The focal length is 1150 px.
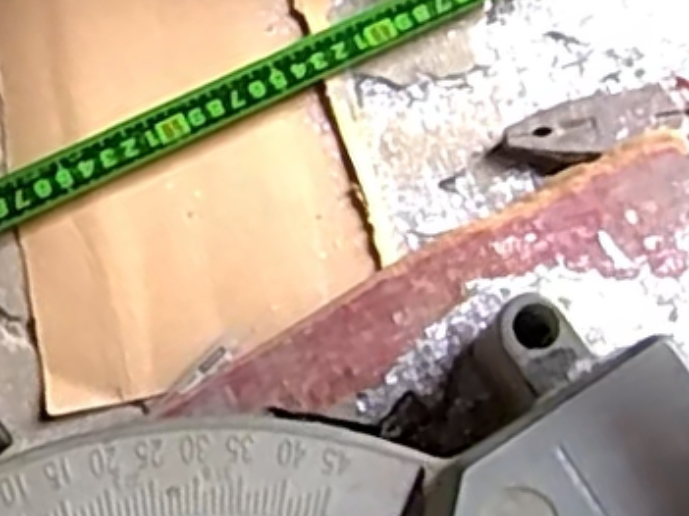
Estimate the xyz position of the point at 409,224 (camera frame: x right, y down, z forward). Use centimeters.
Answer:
(2.8, -1.4, 48.9)

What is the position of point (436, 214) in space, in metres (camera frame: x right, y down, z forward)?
(0.040, -0.018, 0.491)

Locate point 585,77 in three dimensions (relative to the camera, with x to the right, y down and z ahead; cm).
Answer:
(10.8, -8.0, 51.0)

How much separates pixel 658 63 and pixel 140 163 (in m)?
0.234

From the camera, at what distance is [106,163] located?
0.495m

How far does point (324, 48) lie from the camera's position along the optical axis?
50.5 centimetres

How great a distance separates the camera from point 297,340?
44.7cm

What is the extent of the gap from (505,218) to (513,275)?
0.023m

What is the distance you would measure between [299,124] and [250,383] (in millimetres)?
124

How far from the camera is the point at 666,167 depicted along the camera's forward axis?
466mm

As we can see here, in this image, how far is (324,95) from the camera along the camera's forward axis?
50.4cm

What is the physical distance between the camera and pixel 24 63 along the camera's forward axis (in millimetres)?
515

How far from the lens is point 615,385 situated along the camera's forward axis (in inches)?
14.56

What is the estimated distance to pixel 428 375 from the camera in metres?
0.448

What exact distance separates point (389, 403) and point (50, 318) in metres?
0.148

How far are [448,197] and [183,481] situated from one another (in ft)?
0.583

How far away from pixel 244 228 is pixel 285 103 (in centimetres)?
5.9

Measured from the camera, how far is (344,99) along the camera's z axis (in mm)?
504
